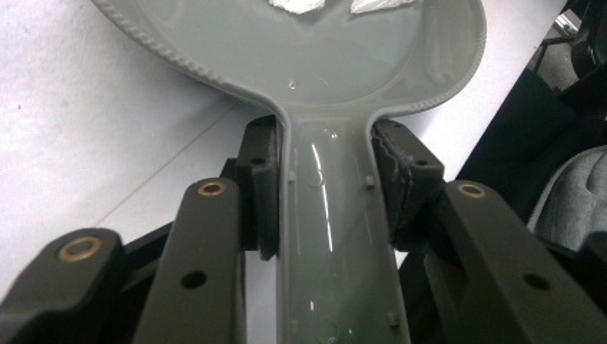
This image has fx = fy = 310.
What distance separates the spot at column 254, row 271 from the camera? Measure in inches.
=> 5.0 inches
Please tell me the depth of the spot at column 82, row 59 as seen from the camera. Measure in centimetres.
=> 12.4 centimetres
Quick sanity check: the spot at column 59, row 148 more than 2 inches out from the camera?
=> Yes
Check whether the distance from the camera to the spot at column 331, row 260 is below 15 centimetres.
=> Yes
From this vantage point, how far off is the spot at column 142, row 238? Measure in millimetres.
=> 73 millimetres
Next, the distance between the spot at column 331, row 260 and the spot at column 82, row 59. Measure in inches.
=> 4.9 inches
